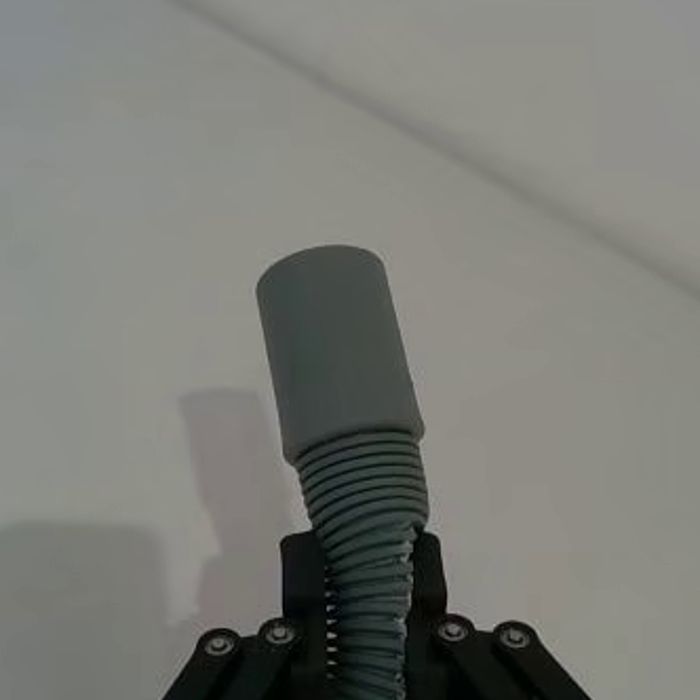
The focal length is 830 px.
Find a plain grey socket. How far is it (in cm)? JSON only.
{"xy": [344, 357], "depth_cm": 17.3}
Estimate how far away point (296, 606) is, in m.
0.16
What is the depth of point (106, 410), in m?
0.30
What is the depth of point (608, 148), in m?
0.55
